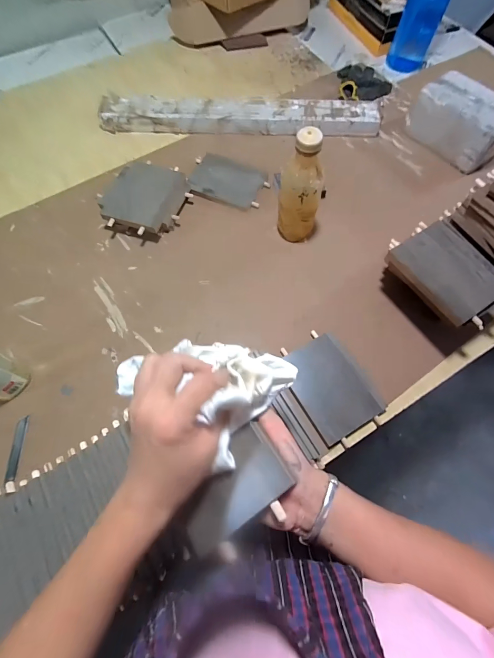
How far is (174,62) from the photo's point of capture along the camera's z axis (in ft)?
2.895

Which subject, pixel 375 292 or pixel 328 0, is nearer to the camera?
pixel 375 292

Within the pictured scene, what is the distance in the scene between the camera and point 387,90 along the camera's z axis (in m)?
0.846

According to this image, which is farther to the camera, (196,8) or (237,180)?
(196,8)

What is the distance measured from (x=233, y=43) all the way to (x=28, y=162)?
2.229 ft

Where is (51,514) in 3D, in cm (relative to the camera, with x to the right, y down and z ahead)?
(-21.7, 20.6, 34.8)

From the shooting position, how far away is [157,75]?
33.46 inches

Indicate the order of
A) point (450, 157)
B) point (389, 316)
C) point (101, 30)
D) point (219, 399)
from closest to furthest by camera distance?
point (219, 399) → point (389, 316) → point (450, 157) → point (101, 30)

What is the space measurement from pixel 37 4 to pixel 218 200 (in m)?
0.889

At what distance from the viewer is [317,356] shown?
0.532 m

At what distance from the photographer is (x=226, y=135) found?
77.3cm

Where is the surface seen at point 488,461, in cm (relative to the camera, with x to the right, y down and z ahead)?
(138.1, 75.8, 179.2)

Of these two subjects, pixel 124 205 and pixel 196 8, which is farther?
pixel 196 8

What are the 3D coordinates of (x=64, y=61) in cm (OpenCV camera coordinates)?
(-52.5, -76.9, 90.2)

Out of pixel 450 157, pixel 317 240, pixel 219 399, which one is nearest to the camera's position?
pixel 219 399

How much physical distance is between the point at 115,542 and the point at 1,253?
0.651 m

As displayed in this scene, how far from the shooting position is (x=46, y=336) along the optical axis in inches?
21.93

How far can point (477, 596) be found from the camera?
26.0cm

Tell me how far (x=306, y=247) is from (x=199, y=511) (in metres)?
0.518

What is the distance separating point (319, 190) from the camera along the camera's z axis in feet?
1.716

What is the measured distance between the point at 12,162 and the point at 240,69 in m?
0.652

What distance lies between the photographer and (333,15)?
1.043 meters

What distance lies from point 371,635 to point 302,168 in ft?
1.768
